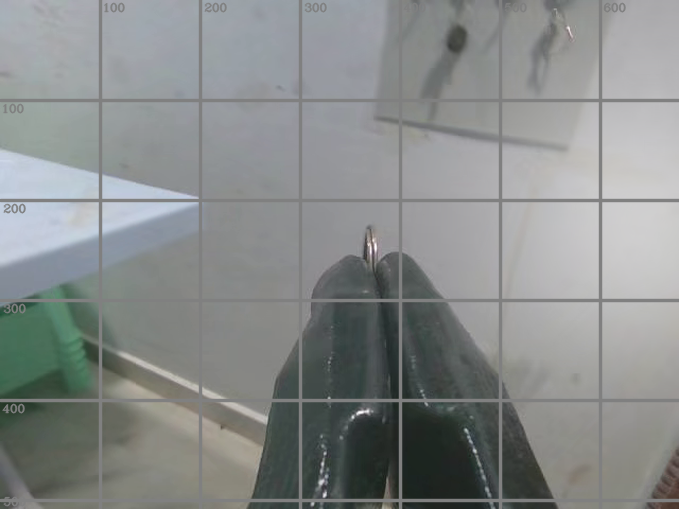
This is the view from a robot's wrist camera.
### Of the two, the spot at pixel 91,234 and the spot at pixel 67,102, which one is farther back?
spot at pixel 67,102

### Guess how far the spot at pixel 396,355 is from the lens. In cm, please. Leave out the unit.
6.6

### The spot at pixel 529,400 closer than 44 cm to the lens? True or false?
False.

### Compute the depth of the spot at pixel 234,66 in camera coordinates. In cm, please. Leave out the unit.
77.1

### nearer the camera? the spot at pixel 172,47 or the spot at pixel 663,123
spot at pixel 663,123

